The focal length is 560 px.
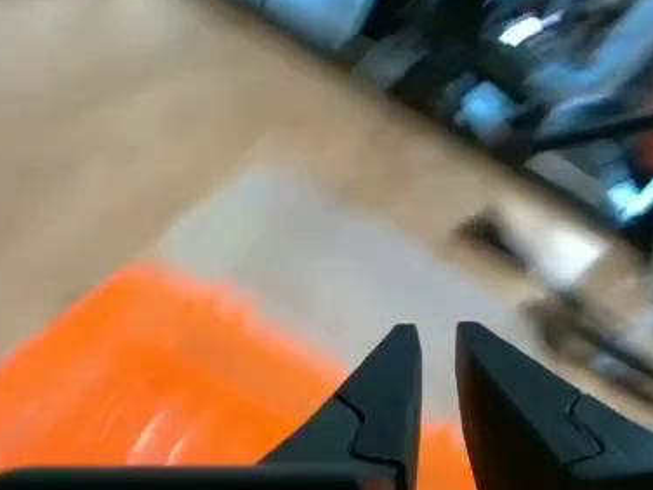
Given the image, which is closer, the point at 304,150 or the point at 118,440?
the point at 118,440

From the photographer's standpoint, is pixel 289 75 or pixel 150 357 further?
pixel 289 75

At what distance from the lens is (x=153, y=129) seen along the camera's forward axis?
1.355 feet

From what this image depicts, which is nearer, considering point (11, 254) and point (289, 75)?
point (11, 254)

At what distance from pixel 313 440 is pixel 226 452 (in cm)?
18.9

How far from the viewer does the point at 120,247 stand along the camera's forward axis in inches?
12.15

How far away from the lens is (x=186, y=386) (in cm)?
25.6

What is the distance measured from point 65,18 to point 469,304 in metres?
0.404

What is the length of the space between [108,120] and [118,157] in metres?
0.042

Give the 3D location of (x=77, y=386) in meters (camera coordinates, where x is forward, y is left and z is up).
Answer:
(0.235, 0.099, -0.057)

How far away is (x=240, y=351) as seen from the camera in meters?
0.269

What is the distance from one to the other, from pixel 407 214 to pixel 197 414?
29.2 centimetres

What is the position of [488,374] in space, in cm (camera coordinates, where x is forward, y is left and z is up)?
(8.1, -2.4, -1.9)

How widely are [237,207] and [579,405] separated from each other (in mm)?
332

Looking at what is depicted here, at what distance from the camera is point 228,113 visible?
48.4cm

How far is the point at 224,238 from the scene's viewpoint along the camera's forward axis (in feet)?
1.153

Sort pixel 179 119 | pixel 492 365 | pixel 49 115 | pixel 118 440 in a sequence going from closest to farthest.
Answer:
1. pixel 492 365
2. pixel 118 440
3. pixel 49 115
4. pixel 179 119

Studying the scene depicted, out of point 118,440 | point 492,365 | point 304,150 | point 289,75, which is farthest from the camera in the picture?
point 289,75

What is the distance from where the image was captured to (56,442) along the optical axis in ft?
0.702

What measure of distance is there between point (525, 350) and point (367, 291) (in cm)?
13.4

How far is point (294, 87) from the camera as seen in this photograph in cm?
59.6

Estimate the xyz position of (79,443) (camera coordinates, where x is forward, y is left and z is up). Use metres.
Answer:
(0.216, 0.090, -0.073)

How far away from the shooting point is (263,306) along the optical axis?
32.0 cm
